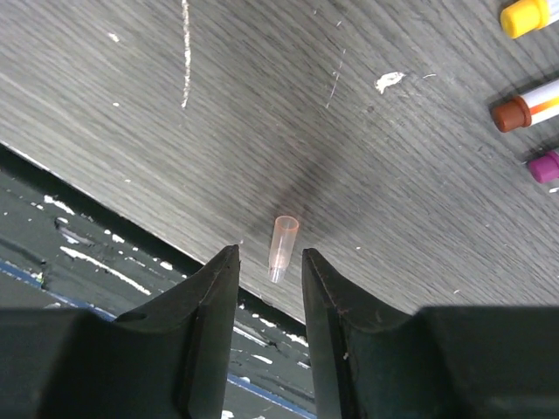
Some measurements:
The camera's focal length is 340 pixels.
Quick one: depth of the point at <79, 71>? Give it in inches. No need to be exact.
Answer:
Close to 5 inches.
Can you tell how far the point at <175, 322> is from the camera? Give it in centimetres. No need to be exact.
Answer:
Estimated at 7 centimetres.
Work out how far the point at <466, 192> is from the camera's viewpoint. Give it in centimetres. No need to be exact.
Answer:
The camera is 13 centimetres from the point at <466, 192>.
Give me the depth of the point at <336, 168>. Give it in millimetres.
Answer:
The camera is 133 millimetres from the point at <336, 168>.
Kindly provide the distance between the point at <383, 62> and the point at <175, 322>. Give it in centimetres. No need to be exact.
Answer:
Straight line: 10 centimetres.
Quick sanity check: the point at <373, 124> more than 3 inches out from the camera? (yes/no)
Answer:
yes
